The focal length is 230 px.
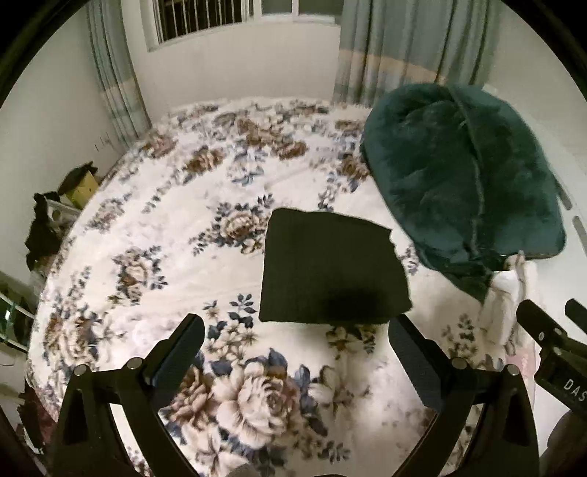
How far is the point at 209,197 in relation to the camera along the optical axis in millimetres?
612

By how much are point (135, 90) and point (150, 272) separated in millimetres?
1964

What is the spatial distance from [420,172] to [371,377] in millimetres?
510

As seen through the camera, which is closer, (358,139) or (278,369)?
(278,369)

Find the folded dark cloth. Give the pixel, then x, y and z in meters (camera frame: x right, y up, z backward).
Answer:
[330, 270], at (0.081, -0.043, -0.508)

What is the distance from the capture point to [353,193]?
624mm

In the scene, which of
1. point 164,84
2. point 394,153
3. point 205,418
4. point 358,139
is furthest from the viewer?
point 164,84

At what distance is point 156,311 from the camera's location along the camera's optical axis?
43.3cm

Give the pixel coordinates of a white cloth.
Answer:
(510, 294)

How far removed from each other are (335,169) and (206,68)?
4.850ft

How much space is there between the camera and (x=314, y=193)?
620mm

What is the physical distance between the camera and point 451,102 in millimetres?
474

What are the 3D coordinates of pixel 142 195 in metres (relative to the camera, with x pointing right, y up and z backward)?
(-0.514, 0.188, -0.621)

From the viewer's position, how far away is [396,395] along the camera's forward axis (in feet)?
1.193

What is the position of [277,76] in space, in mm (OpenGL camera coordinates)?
(-121, 1221, -1233)

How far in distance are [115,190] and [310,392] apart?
0.920 m

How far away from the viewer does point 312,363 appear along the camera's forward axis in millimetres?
410

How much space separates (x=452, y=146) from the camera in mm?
479

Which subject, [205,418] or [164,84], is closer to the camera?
[205,418]
